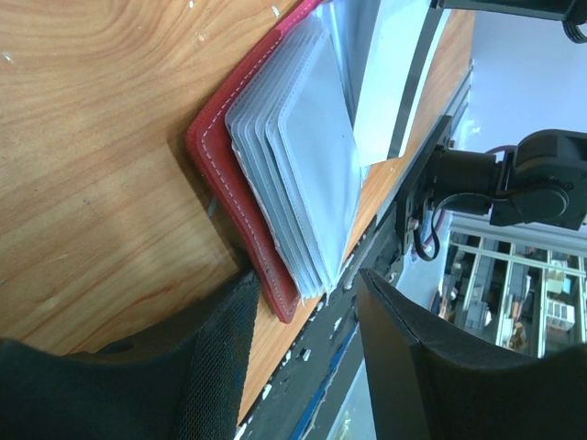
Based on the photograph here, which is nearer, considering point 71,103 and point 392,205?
point 71,103

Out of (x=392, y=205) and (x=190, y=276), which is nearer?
(x=190, y=276)

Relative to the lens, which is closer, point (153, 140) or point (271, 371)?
point (153, 140)

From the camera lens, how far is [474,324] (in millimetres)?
4350

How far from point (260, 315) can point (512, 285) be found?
514.9 centimetres

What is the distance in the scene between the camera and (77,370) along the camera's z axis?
0.043 meters

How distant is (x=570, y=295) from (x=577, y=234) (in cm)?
459.0

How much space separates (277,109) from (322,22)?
5.4 cm

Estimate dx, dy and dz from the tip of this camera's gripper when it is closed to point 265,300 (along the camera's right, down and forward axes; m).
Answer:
(-0.015, 0.013, 0.016)

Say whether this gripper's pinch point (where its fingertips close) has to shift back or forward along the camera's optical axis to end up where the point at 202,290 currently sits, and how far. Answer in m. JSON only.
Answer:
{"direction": "back", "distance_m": 0.022}

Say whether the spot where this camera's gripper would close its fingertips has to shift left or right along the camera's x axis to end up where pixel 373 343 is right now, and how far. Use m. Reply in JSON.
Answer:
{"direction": "right", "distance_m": 0.020}

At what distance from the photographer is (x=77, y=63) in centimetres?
7.8

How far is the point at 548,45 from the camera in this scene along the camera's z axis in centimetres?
56.1

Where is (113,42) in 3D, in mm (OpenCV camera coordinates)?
(-38, -37, 83)

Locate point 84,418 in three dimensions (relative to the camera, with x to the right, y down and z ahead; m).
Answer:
(-0.025, 0.023, 0.047)

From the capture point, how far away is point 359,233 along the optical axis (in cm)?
25.9

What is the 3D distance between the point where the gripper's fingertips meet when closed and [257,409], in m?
0.075

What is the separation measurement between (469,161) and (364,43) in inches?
10.09

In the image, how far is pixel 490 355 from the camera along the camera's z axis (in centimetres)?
6.7

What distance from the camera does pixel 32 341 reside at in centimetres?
8.1

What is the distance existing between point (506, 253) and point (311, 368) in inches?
212.95

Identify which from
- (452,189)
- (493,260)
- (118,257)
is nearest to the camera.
(118,257)

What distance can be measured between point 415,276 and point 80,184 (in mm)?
454

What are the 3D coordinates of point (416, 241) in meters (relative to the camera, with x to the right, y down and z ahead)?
(0.116, 0.020, 0.368)

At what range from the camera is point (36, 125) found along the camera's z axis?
7.4 centimetres

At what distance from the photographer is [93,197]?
0.087 m

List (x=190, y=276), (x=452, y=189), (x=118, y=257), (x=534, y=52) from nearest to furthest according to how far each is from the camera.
1. (x=118, y=257)
2. (x=190, y=276)
3. (x=452, y=189)
4. (x=534, y=52)
